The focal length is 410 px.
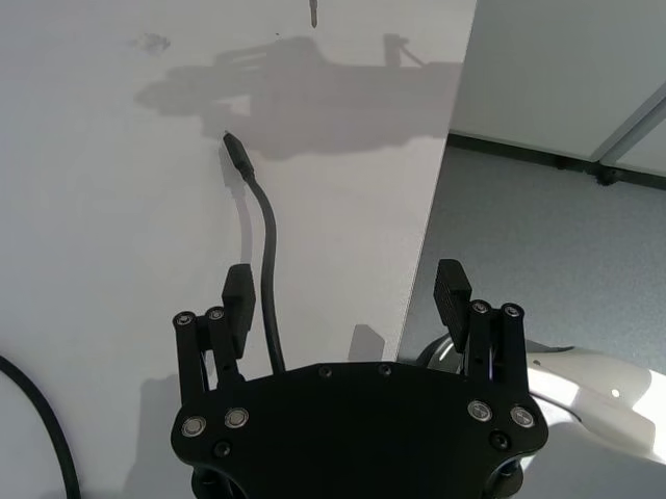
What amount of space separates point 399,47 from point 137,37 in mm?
161

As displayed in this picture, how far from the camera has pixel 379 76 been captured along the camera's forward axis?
24.5cm

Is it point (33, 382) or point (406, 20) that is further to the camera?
point (406, 20)

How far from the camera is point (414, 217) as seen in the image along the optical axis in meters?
0.21

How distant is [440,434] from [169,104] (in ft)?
0.72

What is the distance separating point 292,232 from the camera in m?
0.20

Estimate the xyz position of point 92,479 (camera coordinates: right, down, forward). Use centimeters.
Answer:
(-9.7, 9.4, 16.2)

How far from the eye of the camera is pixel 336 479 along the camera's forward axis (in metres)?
0.09

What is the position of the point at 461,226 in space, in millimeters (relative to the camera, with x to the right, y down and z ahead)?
(303, -41, 979)

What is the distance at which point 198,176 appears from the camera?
215 mm

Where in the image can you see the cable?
(269,234)

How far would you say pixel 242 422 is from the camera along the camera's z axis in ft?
0.32

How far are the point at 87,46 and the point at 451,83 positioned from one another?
0.22 m

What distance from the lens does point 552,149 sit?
98.2cm

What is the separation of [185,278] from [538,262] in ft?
3.08

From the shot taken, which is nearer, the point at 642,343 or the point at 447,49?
the point at 447,49

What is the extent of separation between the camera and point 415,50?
0.26 meters

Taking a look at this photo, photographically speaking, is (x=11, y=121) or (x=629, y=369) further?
(x=629, y=369)

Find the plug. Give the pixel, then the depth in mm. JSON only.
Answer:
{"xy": [237, 157], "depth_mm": 213}
